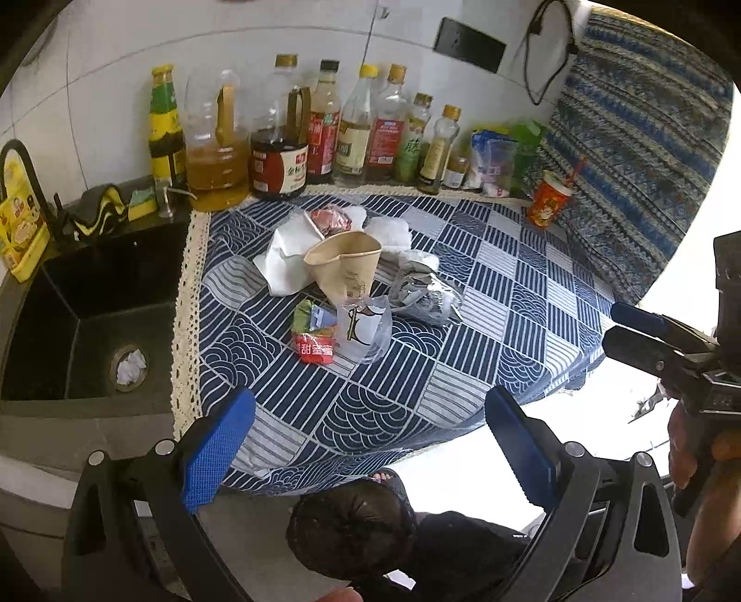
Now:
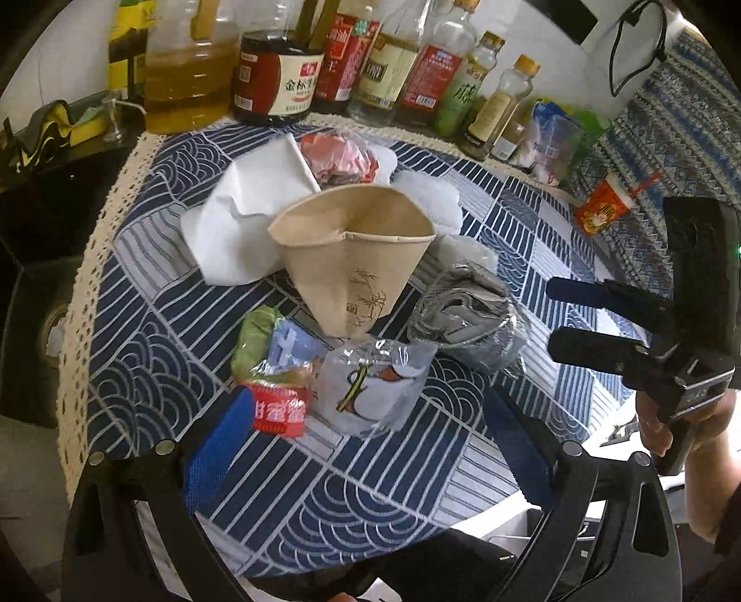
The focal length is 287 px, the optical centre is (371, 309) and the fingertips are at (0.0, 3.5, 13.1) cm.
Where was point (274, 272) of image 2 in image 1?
[306, 286]
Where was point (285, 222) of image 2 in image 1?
[311, 256]
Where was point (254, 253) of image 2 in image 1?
[294, 277]
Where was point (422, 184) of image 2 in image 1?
[383, 224]
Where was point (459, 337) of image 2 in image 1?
[409, 300]
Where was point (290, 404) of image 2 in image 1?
[323, 345]
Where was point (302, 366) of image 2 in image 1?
[328, 328]
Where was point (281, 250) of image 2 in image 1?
[311, 268]
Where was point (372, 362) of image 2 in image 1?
[358, 306]
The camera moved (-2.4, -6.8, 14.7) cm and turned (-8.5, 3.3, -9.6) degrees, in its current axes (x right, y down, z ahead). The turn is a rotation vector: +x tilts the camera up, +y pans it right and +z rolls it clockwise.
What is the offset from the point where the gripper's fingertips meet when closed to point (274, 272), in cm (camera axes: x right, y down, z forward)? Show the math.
Same point in image 1: (306, 286)
Lens distortion: small
With the camera's turn undone = (306, 286) rotated by (8.5, -3.3, 9.6) degrees = (295, 229)
Disparity in y = 229 - 272 = -43 px
Pixels from centre = 229 - 309 = -80 px
Depth = (focal length · move down - pixels from centre · move ahead) / disparity = (287 · (-6.8) - (-80) · 14.7) / (-43) = (-1951.6 - (-1176)) / (-43) = -775.6 / (-43) = 18.0 cm
Right of the camera ≈ -6.4 cm
Down from the camera ≈ -2.4 cm
Offset = (right, down, depth) - fingertips = (-6.4, -2.4, 18.0) - (0.0, 3.5, 13.1) = (-6.4, -5.9, 4.9) cm
Between the fingers? no
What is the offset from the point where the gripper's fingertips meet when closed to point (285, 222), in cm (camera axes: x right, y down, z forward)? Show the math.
Same point in image 1: (311, 256)
Lens distortion: small
With the camera's turn undone = (311, 256) rotated by (8.5, -3.3, 9.6) degrees = (305, 198)
Disparity in y = 198 - 222 = -24 px
Pixels from centre = 198 - 309 = -111 px
Depth = (focal length · move down - pixels from centre · move ahead) / disparity = (287 · (-6.8) - (-111) · 14.7) / (-24) = (-1951.6 - (-1631.7)) / (-24) = -319.9 / (-24) = 13.3 cm
Right of the camera ≈ -4.3 cm
Down from the camera ≈ -4.3 cm
Offset = (right, down, depth) - fingertips = (-4.3, -4.3, 13.3) - (0.0, 3.5, 13.1) = (-4.3, -7.8, 0.2) cm
Between the fingers? no
